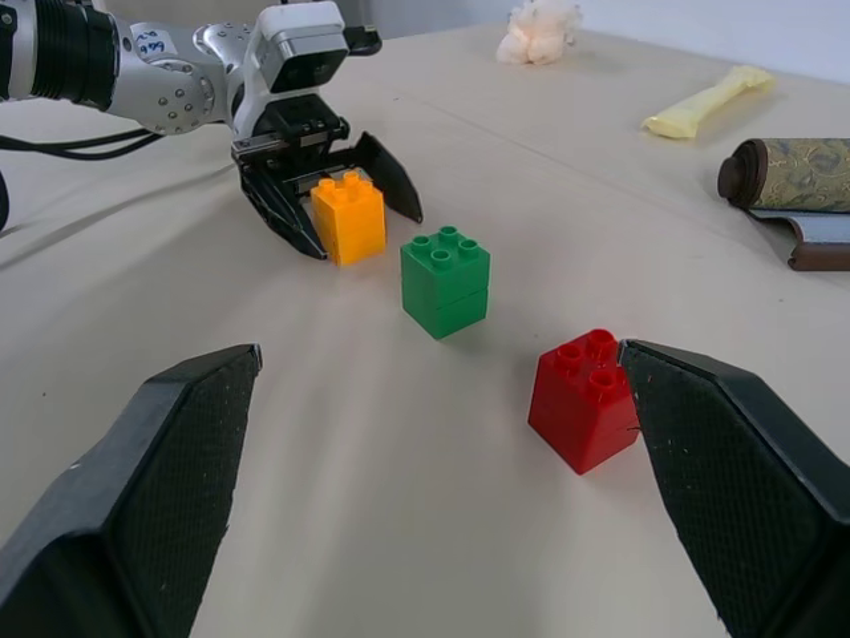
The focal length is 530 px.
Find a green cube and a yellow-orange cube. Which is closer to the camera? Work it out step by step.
Green cube: pixel (444, 265), depth ≈ 23.7 cm
Yellow-orange cube: pixel (349, 225), depth ≈ 29.6 cm
Compare the depths: 23.7 < 29.6
Closer: green cube
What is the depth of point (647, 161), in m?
0.415
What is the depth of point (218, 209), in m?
0.369
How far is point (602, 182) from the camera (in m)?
0.389
